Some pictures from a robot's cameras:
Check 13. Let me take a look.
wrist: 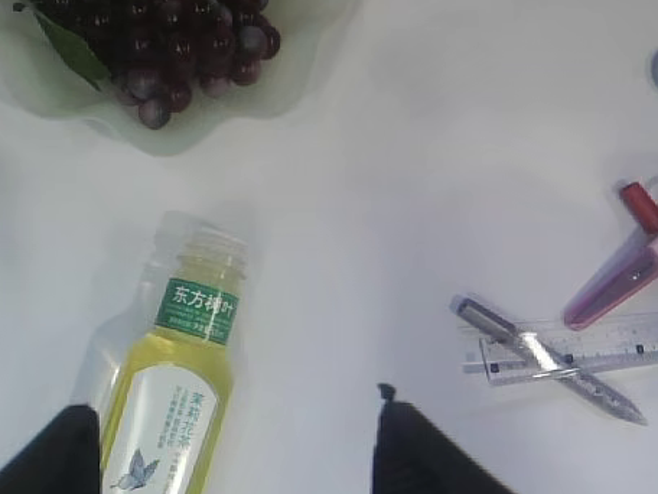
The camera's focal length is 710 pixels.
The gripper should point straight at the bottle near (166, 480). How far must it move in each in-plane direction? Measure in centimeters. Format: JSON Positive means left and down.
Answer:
{"left_cm": 3.2, "down_cm": 14.9}
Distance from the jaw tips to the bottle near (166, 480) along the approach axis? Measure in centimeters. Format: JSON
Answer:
{"result_cm": 18.6}
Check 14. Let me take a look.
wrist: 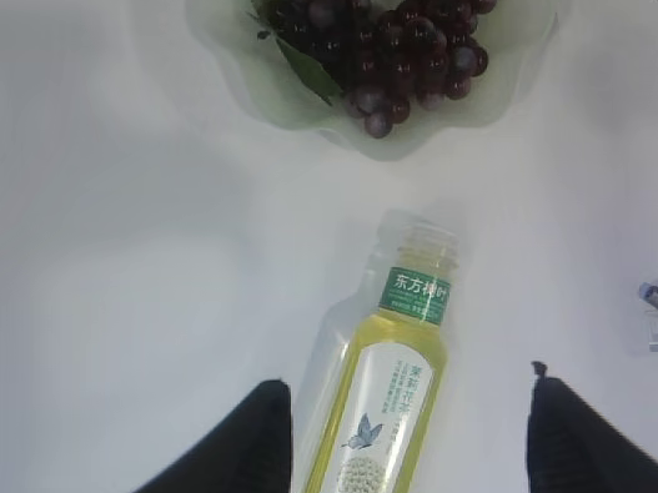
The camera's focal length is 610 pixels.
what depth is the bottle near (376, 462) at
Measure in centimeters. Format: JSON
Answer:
{"result_cm": 34.7}
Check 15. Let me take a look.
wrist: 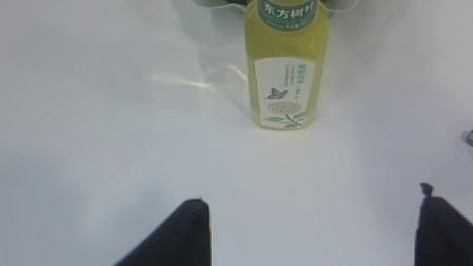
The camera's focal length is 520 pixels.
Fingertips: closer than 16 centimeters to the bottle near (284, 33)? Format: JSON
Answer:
{"result": false}
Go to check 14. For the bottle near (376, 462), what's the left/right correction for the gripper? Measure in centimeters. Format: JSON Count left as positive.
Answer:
{"left_cm": 1.7}
